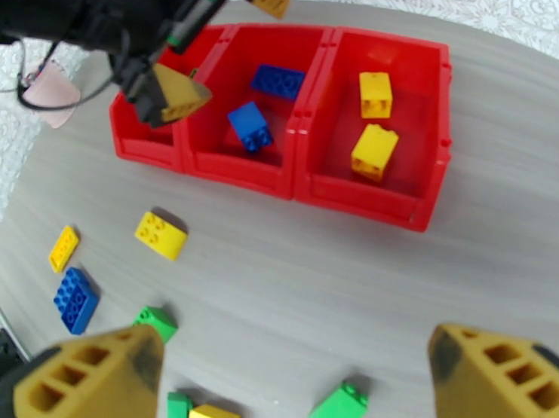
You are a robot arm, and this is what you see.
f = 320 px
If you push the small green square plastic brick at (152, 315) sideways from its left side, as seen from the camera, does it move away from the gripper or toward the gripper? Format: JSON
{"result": "toward the gripper"}

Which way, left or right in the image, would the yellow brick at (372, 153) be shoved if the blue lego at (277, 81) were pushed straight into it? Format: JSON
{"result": "right"}

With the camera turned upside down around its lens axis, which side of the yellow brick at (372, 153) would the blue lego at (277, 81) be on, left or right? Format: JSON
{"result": "right"}

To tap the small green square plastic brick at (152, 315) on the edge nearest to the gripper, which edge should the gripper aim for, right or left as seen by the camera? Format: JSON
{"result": "right"}

